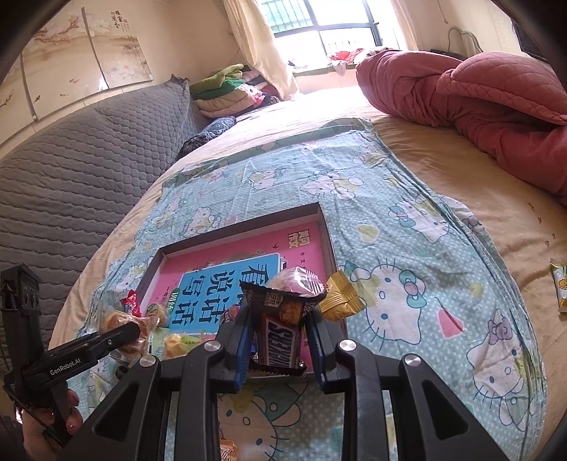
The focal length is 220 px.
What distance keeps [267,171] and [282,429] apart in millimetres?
508

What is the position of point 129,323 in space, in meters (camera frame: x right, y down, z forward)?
(-0.150, 0.074, 0.168)

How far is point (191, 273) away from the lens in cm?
32.6

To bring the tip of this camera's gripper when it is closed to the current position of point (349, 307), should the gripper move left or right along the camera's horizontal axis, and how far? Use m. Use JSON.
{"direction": "right", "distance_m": 0.052}

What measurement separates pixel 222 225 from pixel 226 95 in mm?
1634

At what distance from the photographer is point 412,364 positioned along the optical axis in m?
0.062

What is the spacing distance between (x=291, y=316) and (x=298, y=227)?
228 millimetres

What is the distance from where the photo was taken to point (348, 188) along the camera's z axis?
362 mm

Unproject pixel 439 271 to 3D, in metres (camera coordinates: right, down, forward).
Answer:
(0.180, 0.026, 0.198)

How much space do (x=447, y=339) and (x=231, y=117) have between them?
156.4 cm

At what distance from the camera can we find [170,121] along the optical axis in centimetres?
108.7

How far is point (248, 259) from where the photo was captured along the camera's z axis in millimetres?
308

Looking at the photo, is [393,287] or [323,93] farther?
[323,93]

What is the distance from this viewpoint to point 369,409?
0.155 feet

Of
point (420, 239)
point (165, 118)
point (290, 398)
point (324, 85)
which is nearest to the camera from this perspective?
point (290, 398)

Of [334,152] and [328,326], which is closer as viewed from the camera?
[328,326]

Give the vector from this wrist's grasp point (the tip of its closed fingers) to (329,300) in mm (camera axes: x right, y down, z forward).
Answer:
(36, 3, 34)

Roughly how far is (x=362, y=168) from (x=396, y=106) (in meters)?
0.347

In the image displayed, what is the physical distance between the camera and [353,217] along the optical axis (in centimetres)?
30.5

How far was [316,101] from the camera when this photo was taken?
104.1 centimetres

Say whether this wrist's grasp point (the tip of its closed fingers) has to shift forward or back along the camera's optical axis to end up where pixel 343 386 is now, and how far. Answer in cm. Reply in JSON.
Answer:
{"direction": "back", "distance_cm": 6.4}

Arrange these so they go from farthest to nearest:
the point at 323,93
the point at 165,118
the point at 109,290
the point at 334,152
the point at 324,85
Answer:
the point at 324,85 > the point at 323,93 > the point at 165,118 > the point at 334,152 > the point at 109,290

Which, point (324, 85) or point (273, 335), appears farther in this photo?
point (324, 85)

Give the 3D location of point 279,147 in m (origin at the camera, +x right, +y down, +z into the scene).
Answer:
(-0.006, -0.303, 0.606)

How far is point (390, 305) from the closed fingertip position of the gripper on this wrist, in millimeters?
129

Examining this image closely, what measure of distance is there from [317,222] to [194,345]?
0.756ft

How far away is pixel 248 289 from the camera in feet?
0.340
